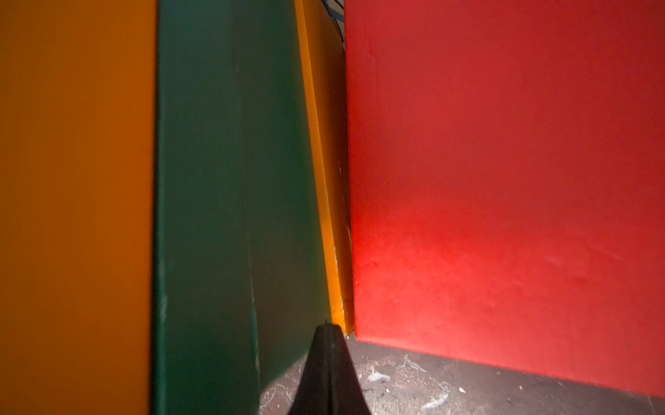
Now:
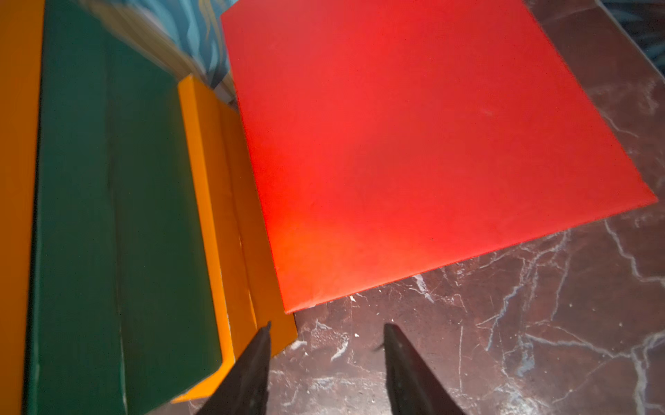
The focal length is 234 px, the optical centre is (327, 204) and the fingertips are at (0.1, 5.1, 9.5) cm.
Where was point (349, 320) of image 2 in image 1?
[453, 370]
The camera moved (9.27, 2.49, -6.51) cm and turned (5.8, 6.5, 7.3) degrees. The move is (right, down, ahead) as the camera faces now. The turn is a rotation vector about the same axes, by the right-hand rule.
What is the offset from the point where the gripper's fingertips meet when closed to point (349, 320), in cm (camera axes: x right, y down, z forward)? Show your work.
Same point in image 1: (453, 370)
Lens distortion: small
Corrected for the turn = (453, 370) rotated by (-5.8, -6.5, -7.3) degrees = (450, 380)
Disparity in x = 450 - 349 = 101 px
Pixels from centre = 450 - 327 = 123 px
Depth = (focal length * move right - pixels from centre * move ahead) / disparity = (234 * 9.27 - 123 * (-6.51)) / 101 = (2169.18 - (-800.73)) / 101 = 2969.91 / 101 = 29.4 cm
Right of the camera: about 2.9 cm
Down from the camera: about 13.7 cm
From the fingertips = (right, down, depth) - fingertips = (2.9, 13.7, 29.4) - (0.1, 5.1, 9.5) = (2.8, 8.6, 19.9) cm
Is that point where the fingertips would close? no
